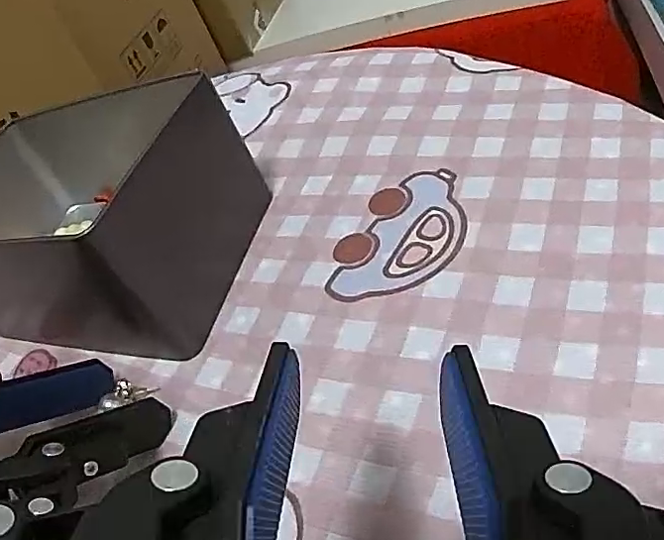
| the spot at <447, 194> depth value (cm) | 23.5 |
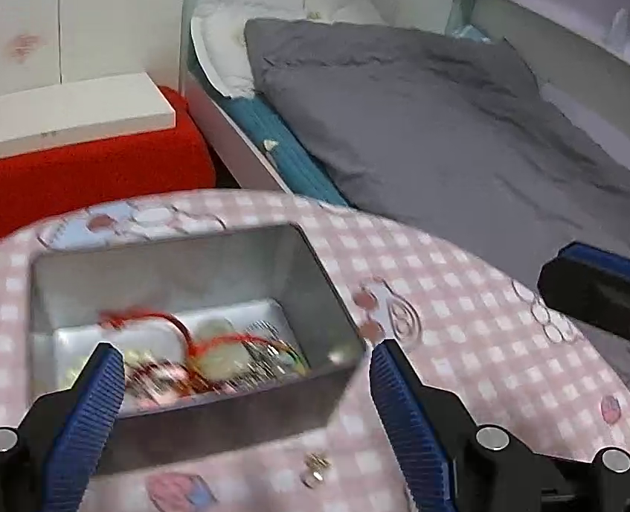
| the spot at <56, 164> depth value (cm) | 94.4 |
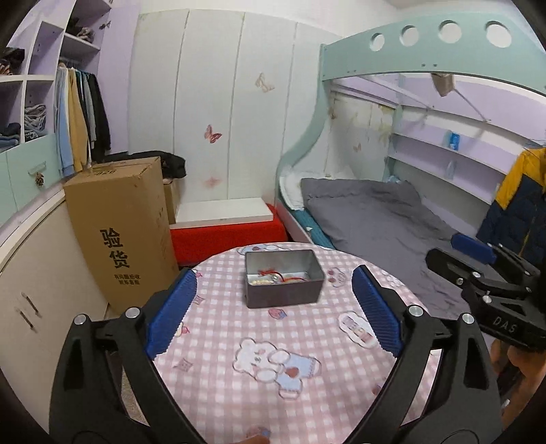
| the spot at <156, 117> depth value (cm) | 116.4 |
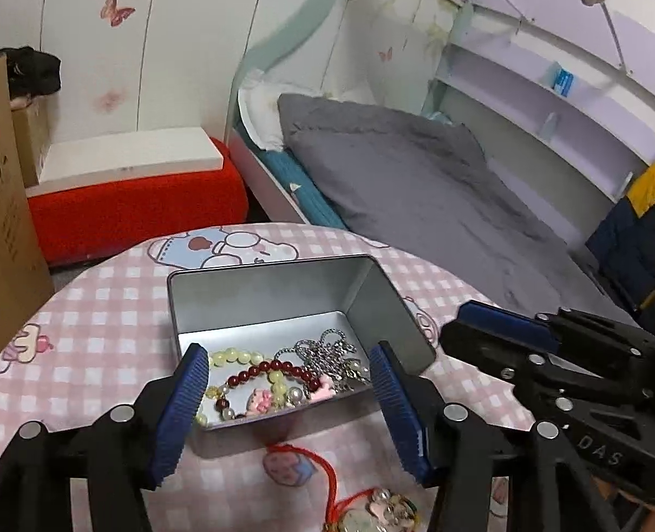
| the spot at <562, 265> depth value (cm) | 95.9 |
